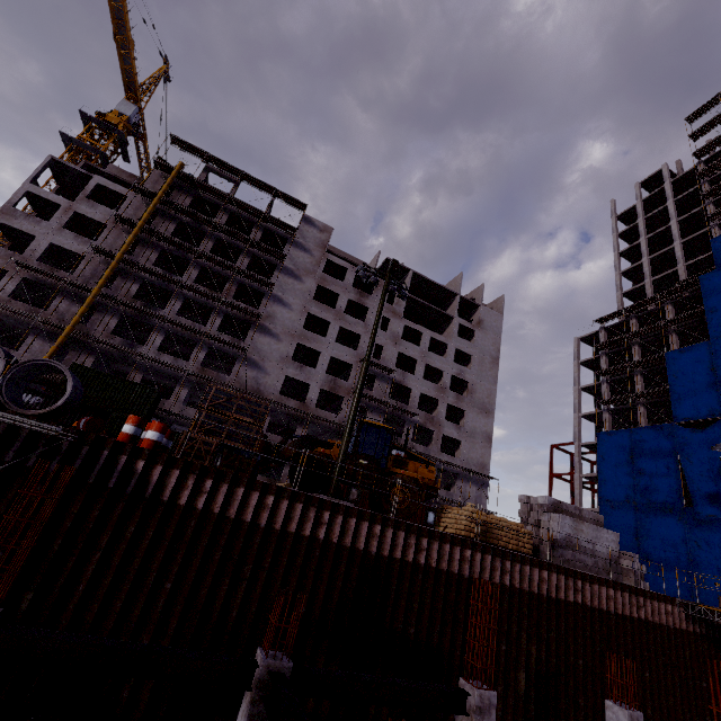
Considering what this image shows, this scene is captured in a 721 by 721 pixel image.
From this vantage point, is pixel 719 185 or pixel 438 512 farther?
pixel 719 185

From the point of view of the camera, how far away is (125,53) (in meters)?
47.7

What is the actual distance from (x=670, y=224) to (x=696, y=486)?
126ft

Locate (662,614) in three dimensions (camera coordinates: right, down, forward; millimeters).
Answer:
(14277, 11991, 17016)

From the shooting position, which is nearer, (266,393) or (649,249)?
(266,393)

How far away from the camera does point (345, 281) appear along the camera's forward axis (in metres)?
44.5

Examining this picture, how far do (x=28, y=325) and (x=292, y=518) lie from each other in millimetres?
32694

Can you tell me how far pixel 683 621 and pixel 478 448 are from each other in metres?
27.6

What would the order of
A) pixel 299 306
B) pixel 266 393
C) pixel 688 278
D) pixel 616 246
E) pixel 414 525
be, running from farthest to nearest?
pixel 616 246 > pixel 688 278 > pixel 299 306 > pixel 266 393 > pixel 414 525

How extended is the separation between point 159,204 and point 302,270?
1607cm

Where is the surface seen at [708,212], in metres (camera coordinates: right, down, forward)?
(44.92, -19.15, 46.59)

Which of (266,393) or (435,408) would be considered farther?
(435,408)

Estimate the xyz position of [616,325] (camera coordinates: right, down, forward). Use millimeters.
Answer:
(34436, -4768, 48438)

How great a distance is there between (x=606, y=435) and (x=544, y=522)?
3061cm

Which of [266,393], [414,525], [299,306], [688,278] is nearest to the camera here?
[414,525]

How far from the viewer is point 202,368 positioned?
1371 inches

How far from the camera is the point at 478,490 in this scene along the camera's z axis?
141 feet

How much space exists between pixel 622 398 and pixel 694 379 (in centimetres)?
743

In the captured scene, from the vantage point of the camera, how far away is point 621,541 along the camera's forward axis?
36.3 m

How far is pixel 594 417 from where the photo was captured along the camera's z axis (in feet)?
156

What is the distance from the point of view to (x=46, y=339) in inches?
1203

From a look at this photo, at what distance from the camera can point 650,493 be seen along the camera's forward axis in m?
35.5

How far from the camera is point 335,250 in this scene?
55.2 meters
